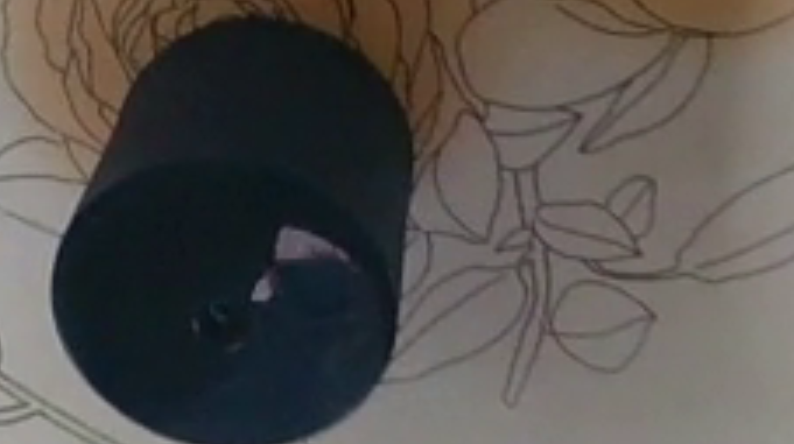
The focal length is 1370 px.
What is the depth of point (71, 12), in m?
0.114
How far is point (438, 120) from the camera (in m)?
0.115
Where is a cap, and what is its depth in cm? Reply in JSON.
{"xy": [229, 253], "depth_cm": 9.4}
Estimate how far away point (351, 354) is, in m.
0.096
